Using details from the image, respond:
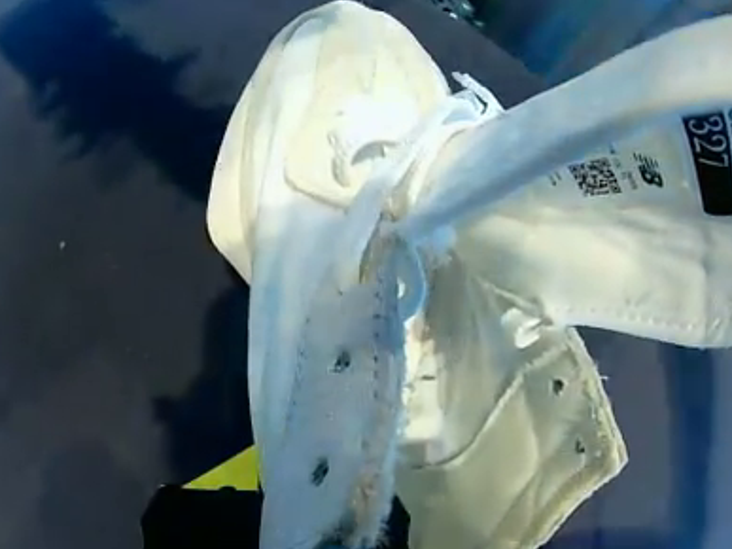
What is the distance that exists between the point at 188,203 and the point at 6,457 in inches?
9.54

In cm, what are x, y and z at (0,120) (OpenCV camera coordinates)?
(-32.8, -15.6, 23.6)

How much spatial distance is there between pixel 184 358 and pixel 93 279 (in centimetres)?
8.8

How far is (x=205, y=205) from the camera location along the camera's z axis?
0.254 m

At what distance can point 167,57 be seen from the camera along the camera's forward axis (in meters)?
0.277

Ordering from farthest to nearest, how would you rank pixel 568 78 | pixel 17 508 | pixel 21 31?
1. pixel 568 78
2. pixel 21 31
3. pixel 17 508

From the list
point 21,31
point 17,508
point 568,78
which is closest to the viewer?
point 17,508

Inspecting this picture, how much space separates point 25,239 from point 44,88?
0.158 meters

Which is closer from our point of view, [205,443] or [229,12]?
[205,443]

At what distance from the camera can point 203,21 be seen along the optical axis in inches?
11.49

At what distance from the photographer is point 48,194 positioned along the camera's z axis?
0.763 ft

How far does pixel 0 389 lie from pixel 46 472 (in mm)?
73

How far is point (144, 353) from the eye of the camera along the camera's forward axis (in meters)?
0.225

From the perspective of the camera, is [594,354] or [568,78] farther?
[568,78]

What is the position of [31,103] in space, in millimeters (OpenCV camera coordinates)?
(-293, -167, 245)

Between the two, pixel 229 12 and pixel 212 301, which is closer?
pixel 212 301

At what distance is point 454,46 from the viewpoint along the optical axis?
33.1 cm

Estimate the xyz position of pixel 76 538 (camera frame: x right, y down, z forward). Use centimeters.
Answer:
(-19.4, 19.1, 18.1)

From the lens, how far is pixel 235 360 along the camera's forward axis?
0.234m

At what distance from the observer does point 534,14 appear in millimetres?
512

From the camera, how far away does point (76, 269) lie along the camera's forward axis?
0.742ft

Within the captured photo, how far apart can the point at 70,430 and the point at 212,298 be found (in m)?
0.140

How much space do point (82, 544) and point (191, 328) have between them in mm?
187
